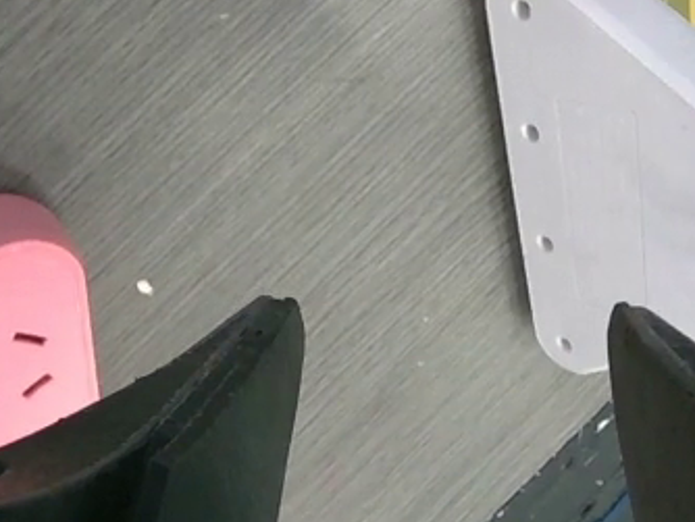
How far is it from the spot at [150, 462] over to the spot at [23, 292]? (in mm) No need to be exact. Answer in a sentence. Measured point to point, the spot at [150, 462] and the spot at [23, 292] are 136 millimeters apart.
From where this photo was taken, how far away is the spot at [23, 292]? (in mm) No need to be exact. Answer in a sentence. The spot at [23, 292] appears at a camera distance of 205 millimeters.
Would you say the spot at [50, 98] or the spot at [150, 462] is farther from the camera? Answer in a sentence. Of the spot at [50, 98] and the spot at [150, 462], the one farther from the camera is the spot at [50, 98].
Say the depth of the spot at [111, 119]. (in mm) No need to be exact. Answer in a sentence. Looking through the camera, the spot at [111, 119] is about 224 millimeters away.
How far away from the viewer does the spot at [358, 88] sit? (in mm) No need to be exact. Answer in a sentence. The spot at [358, 88] lies at roughly 244 millimeters from the camera.
